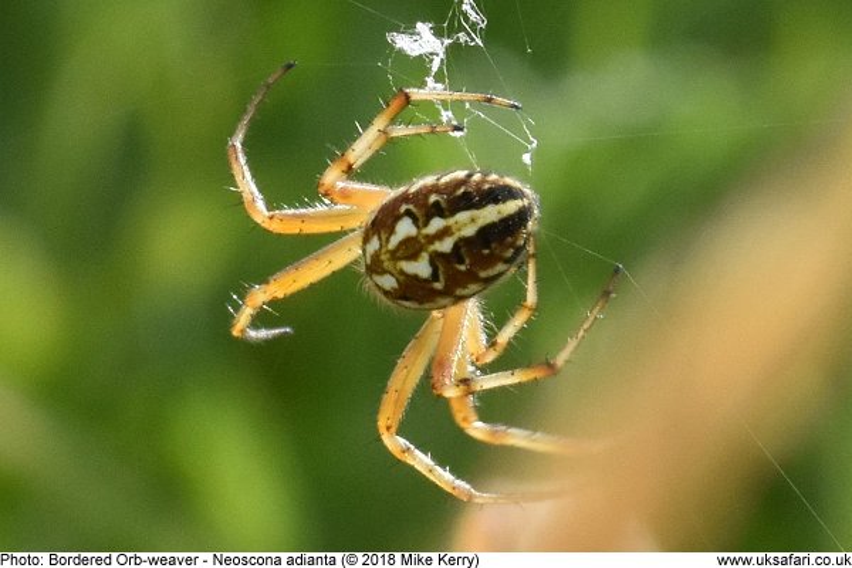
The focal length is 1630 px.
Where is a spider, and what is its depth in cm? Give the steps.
Pixel: (423, 276)
Edge pixels: (283, 67), (547, 493)
Size in the image = √((547 - 283)² + (493 - 67)²) = 501 px
True size ≈ 2.0 cm
Depth = focal length × true size / size in the image = 1630 × 2.0 / 501 = 6.5 cm
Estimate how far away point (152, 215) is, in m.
0.087
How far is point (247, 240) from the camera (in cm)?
8.7
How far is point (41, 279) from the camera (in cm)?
8.5
